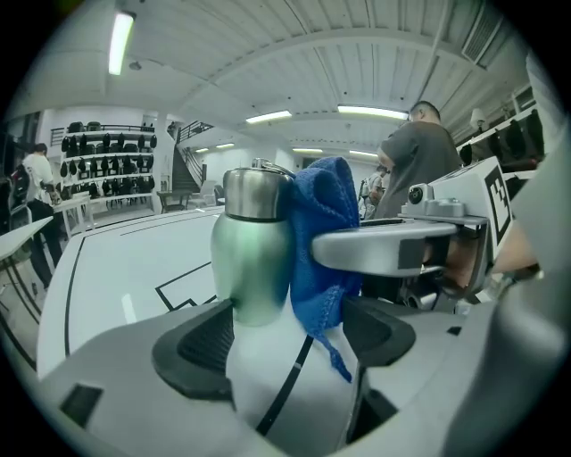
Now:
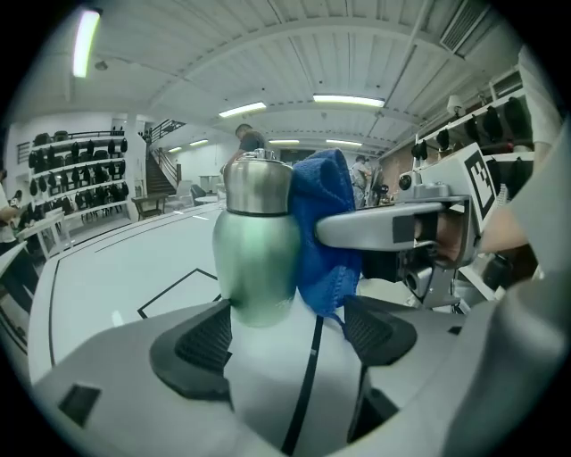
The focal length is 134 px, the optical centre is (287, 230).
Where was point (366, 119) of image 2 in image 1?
[389, 131]
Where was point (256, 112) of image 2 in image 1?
[282, 120]
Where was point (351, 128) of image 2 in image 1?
[374, 139]
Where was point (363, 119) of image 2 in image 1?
[387, 131]
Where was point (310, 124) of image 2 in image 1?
[333, 134]
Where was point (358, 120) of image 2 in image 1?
[382, 133]
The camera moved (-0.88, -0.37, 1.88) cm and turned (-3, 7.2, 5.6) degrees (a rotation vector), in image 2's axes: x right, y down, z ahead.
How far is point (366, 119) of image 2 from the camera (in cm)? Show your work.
Match in image 1: (389, 131)
Lens distortion: too large to triangulate
Depth ~ 245.9 cm
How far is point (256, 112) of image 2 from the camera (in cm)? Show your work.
Match in image 1: (282, 120)
Lens distortion: too large to triangulate
Depth ~ 265.8 cm
